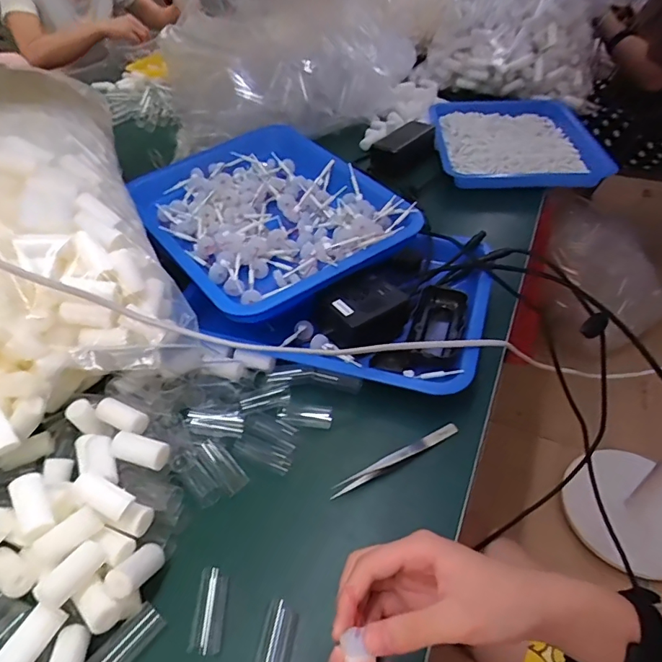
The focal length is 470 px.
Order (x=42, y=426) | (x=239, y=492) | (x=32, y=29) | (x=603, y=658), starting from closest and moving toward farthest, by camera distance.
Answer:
(x=603, y=658)
(x=239, y=492)
(x=42, y=426)
(x=32, y=29)

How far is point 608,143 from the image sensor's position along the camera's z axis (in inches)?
66.28

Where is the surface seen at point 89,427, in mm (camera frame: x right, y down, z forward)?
(-204, 82, 401)

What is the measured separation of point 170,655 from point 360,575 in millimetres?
139

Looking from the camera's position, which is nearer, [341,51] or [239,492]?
[239,492]

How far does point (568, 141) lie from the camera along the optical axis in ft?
2.89

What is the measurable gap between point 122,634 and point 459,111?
103.4 centimetres

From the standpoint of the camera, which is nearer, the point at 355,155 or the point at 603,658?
the point at 603,658

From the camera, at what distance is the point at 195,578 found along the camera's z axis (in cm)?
34.5

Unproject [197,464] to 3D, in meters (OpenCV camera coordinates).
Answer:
(-0.113, 0.113, 0.402)

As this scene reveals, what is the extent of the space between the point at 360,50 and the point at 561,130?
0.44 meters

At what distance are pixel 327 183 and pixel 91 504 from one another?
1.496 ft

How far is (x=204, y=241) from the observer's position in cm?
53.9

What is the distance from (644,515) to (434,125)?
3.195 feet

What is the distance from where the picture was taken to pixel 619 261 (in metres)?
1.41

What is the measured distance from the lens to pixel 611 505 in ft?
3.62

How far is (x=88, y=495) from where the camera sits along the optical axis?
333 mm

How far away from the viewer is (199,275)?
501 millimetres

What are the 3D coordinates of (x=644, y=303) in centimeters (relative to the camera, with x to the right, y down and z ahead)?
(100.0, -8.9, 151.3)

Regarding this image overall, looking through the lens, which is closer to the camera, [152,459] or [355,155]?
[152,459]

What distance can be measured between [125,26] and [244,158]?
918mm

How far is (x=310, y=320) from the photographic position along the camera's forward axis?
20.51 inches

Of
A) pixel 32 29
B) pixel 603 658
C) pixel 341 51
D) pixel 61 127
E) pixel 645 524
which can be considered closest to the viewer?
pixel 603 658
